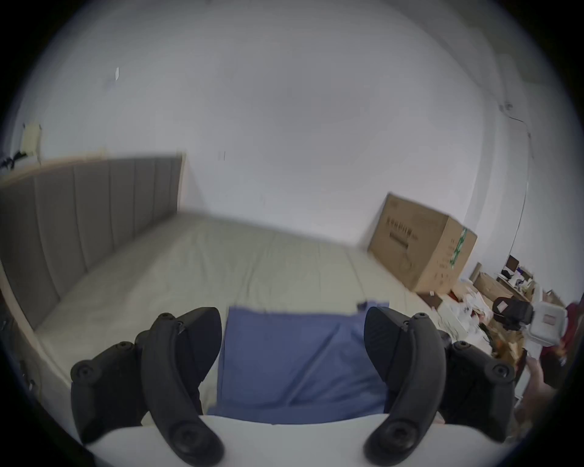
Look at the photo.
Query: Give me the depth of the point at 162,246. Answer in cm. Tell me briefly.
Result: In this image, the depth of the point at 162,246 is roughly 62.5cm.
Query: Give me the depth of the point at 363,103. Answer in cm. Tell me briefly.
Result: In this image, the depth of the point at 363,103 is roughly 94.1cm.
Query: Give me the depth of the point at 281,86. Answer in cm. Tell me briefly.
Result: In this image, the depth of the point at 281,86 is roughly 85.7cm.
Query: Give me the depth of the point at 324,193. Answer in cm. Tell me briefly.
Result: In this image, the depth of the point at 324,193 is roughly 117.5cm.
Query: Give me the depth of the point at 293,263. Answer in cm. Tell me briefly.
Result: In this image, the depth of the point at 293,263 is roughly 83.8cm.
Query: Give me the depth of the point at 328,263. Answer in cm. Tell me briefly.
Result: In this image, the depth of the point at 328,263 is roughly 93.8cm.
